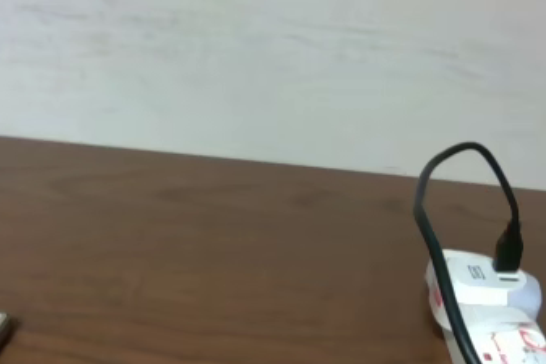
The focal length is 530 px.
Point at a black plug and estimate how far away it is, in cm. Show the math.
Position in the image: (511, 241)
Endpoints: (505, 271), (514, 221)
Apparent size = √((514 - 505)² + (271 - 221)²) = 51 px
Actual size ≈ 3.5 cm
Distance = focal length · actual size / apparent size = 530 · 3.5 / 51 = 36.4 cm
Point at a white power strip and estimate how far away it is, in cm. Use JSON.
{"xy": [499, 296], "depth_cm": 32.7}
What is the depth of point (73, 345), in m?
0.325
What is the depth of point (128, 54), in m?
0.536
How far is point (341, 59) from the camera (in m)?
0.544
